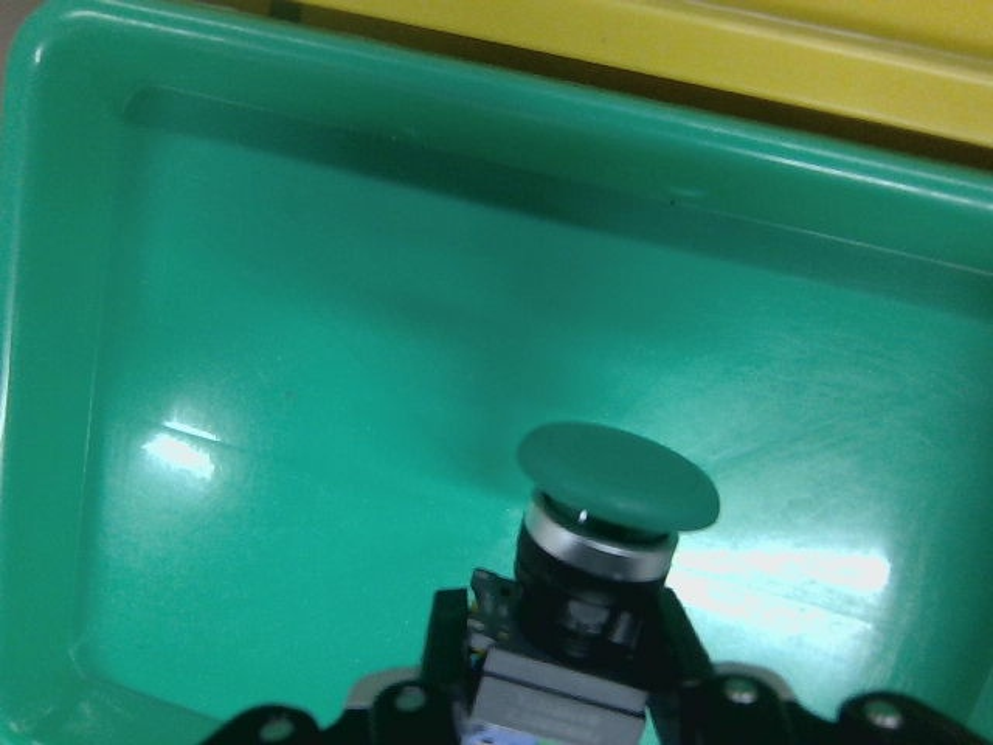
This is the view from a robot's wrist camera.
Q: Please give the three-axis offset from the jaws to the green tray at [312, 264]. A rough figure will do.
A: 70 mm left; 84 mm up; 73 mm forward
